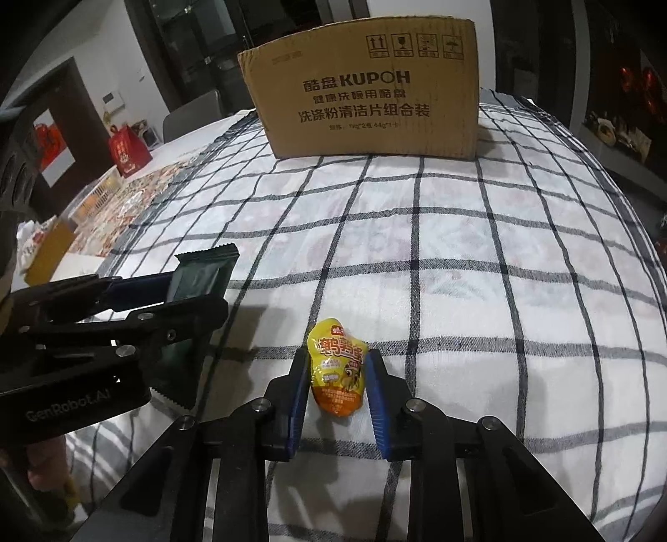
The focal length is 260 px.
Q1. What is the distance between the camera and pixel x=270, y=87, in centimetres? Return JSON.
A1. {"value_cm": 20.1}

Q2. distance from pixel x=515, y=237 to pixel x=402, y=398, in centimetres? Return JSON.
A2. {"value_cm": 15.1}

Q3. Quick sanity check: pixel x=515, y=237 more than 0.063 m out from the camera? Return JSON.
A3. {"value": true}

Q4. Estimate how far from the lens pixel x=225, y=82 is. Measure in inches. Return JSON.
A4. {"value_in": 47.8}

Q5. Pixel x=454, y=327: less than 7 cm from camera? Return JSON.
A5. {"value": false}

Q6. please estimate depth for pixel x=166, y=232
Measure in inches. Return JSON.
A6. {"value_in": 10.4}

